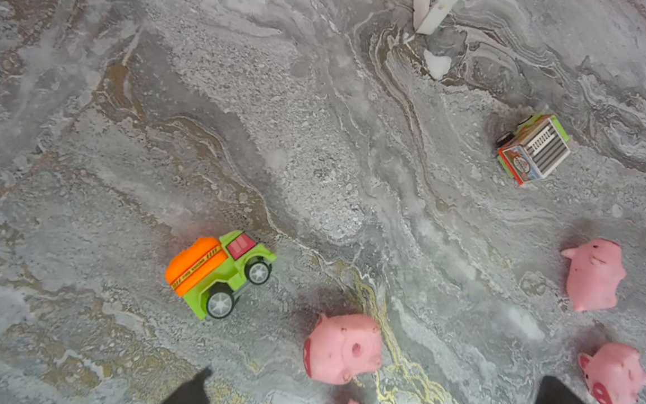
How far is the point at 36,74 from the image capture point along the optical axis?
21.7 cm

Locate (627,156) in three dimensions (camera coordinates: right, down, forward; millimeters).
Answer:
(245, -34, 272)

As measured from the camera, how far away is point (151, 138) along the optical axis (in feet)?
0.73

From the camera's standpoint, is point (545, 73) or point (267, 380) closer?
point (267, 380)

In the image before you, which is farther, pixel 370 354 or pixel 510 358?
pixel 510 358

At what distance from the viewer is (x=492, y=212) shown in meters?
0.25

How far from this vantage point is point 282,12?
9.34 inches

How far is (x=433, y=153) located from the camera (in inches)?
9.74

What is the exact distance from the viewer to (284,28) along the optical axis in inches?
9.33

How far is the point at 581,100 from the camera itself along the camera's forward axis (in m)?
0.27

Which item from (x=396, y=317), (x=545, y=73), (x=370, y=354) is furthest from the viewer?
(x=545, y=73)

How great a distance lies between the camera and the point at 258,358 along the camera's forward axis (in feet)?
0.74

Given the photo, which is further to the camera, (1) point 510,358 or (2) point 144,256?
(1) point 510,358

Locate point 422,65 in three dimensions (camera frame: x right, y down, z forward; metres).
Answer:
(0.069, -0.088, 0.250)

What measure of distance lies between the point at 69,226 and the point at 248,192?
0.09 metres

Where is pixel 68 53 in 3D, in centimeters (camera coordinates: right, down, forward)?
(-13.5, -7.5, 21.9)

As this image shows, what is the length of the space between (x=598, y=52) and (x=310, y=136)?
244 mm

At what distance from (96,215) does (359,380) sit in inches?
6.68

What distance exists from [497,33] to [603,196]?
14.3 centimetres

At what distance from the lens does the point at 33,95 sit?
0.22 metres

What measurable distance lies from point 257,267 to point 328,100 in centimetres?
10.6

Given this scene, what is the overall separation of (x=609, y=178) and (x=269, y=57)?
26.7 centimetres

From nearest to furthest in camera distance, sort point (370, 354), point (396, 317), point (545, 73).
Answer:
point (370, 354)
point (396, 317)
point (545, 73)
